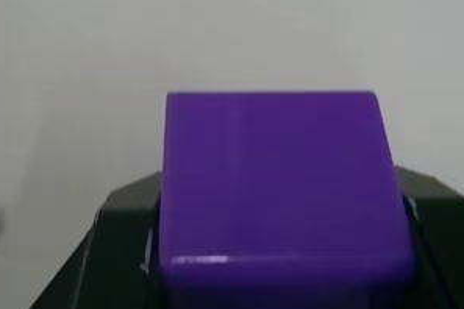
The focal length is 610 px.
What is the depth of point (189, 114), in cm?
7.9
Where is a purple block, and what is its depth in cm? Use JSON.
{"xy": [286, 247], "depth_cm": 6.7}
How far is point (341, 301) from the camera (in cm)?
6.8
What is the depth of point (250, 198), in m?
0.071
